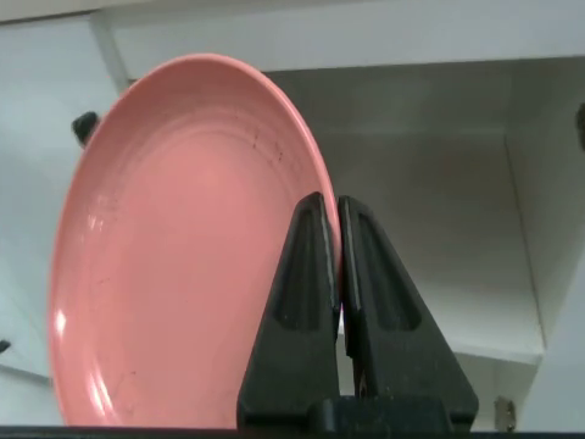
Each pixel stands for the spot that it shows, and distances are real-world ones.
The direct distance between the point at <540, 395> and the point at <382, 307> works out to 41.9 centimeters.
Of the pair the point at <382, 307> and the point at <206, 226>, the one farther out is the point at <206, 226>.
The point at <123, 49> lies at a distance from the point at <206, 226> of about 22.2 centimeters.
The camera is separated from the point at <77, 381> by 19.0 centimeters.
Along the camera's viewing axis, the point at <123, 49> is 31.8 centimeters out.
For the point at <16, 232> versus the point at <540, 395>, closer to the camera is the point at <540, 395>.
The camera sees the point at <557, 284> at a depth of 36.0 centimeters.
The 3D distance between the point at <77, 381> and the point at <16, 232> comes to 44.7 centimeters.
